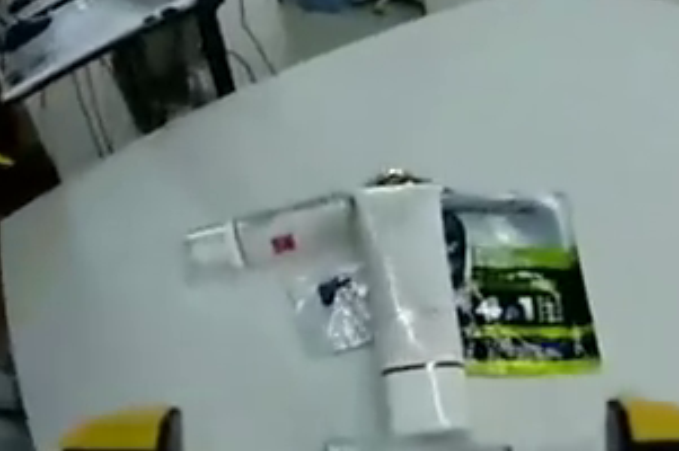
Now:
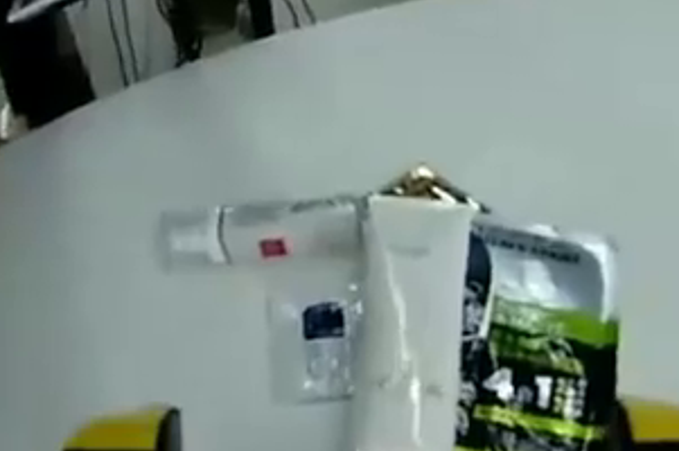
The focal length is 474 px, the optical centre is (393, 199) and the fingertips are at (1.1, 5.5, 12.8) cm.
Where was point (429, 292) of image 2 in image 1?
[417, 251]
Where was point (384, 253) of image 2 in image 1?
[376, 228]
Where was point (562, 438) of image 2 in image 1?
[552, 340]
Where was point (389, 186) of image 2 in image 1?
[367, 183]
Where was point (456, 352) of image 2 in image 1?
[449, 291]
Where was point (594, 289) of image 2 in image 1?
[552, 229]
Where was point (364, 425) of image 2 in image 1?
[389, 346]
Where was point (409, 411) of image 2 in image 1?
[422, 330]
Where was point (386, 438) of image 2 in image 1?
[409, 352]
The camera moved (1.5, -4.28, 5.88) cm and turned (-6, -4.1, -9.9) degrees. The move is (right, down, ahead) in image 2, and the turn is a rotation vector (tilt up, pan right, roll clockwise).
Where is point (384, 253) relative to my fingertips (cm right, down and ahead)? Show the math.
Match in image 1: (376, 228)
Lens distortion: small
Corrected for the turn = (376, 228) rotated by (6, 4.1, 9.9) degrees = (409, 178)
Parallax in y = 178 - 253 = -75 px
Pixels from centre = 178 - 199 = -21 px
Depth = (focal length * move down - pixels from centre * move ahead) / parallax = (474 * (-4.28) - (-21) * 5.88) / (-75) = (-2028.72 - (-123.48)) / (-75) = -1905.24 / (-75) = 25.4 cm
Right of the camera = (x - centre x) * depth / focal length = (384 - 393) * 25.4 / 474 = -0.5 cm
Down from the camera = (y - centre y) * depth / focal length = (253 - 199) * 25.4 / 474 = 2.9 cm
Offset = (right, down, depth) - fingertips = (-0.5, 2.9, 25.4) - (1.1, 5.5, 12.8) = (-1.6, -2.6, 12.6) cm
Would closing now pinch that exact spot? no
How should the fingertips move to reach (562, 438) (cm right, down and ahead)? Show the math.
Match in image 1: (552, 340)
Lens distortion: too large to triangulate
Estimated depth ~ 19.1 cm
Right of the camera ~ 7.9 cm
Down from the camera ~ 11.2 cm
Offset = (right, down, depth) - fingertips = (7.9, 11.2, 19.1) - (1.1, 5.5, 12.8) = (6.8, 5.7, 6.3) cm
Would closing now pinch that exact spot? no
